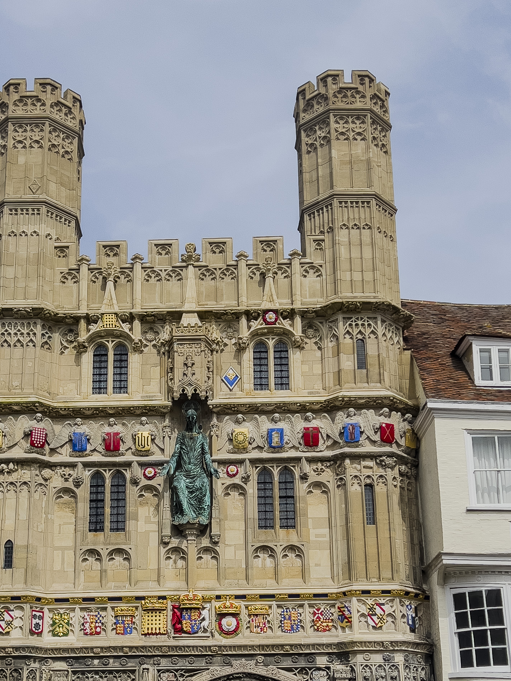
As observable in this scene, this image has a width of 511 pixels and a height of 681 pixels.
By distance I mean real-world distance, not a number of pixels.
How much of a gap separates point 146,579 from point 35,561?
262cm

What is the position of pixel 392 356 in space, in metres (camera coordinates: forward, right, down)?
(27.11, 3.34, 0.41)

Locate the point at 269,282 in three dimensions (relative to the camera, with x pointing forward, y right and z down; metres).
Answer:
(27.81, 0.35, -1.42)

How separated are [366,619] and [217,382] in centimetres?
677

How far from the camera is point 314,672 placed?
24.0m

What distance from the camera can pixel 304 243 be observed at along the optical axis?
28576 millimetres

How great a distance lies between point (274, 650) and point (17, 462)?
24.4 feet

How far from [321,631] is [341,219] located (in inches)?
406

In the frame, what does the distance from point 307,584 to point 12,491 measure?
723 centimetres

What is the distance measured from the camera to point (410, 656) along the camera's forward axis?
2395 cm

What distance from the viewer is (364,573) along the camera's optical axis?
24520 mm

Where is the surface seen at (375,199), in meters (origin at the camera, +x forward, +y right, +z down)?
(28.37, 3.01, -3.52)

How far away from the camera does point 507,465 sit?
82.7 ft

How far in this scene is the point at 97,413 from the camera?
26404 millimetres

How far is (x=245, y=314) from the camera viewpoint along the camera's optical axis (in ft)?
90.0

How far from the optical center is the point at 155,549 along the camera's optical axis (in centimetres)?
2526

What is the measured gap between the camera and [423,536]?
2545 centimetres

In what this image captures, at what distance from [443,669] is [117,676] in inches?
285
